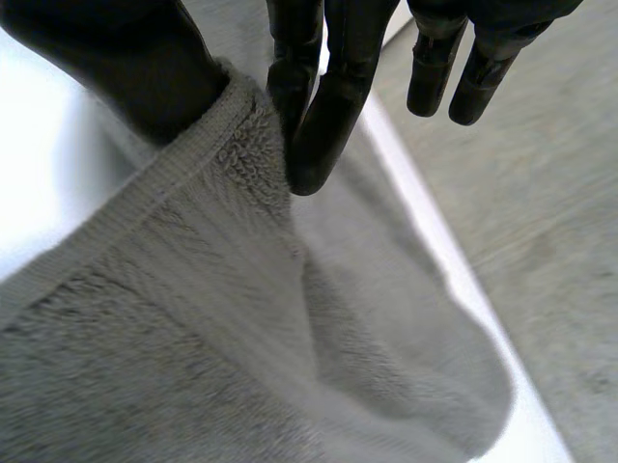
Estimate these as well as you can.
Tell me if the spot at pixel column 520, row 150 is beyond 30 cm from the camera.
yes
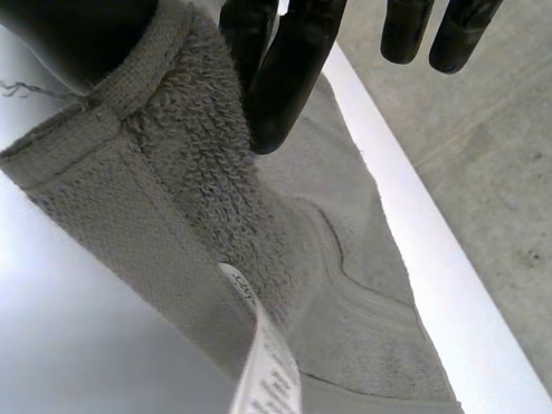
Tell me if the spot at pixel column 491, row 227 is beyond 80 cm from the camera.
no
